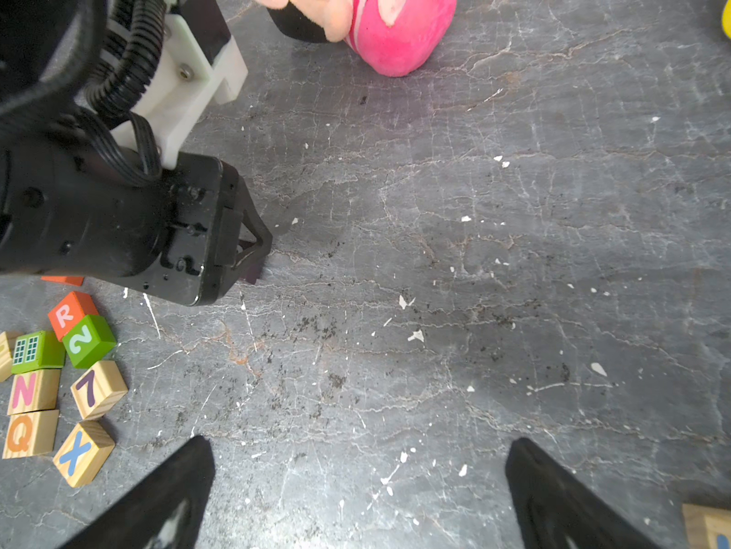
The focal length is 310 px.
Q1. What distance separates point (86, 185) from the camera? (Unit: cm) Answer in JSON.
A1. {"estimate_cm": 11.0}

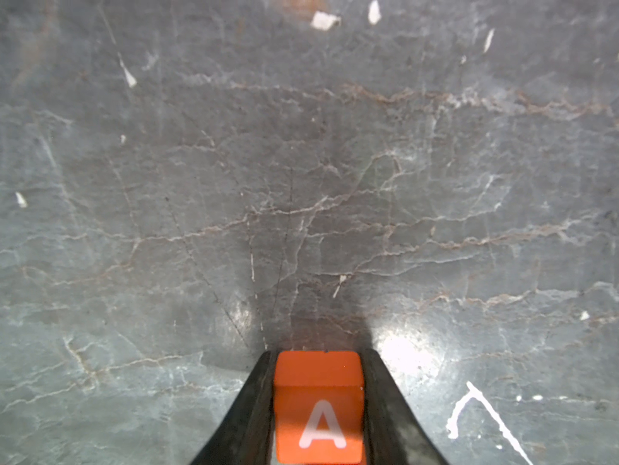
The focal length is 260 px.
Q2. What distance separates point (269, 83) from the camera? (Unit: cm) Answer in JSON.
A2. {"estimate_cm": 7.5}

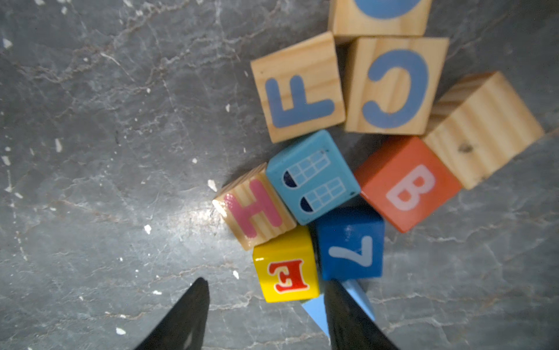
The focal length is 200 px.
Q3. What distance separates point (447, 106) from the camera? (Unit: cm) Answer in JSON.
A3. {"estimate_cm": 7.5}

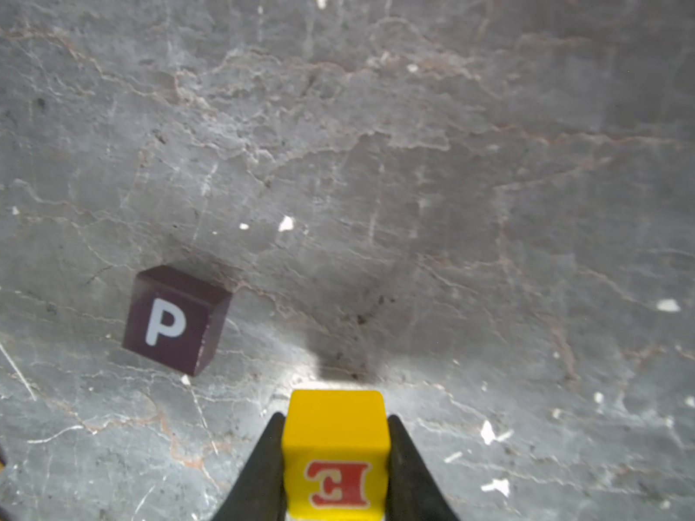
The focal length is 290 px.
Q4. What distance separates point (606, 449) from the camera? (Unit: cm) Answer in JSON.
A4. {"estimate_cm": 11.7}

